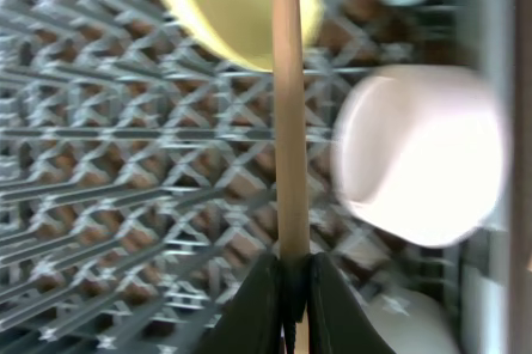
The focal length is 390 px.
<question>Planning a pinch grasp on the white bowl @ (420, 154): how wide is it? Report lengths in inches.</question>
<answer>Approximately 4.4 in.</answer>
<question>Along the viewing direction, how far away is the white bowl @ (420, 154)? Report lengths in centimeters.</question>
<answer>Around 20.4 cm.</answer>
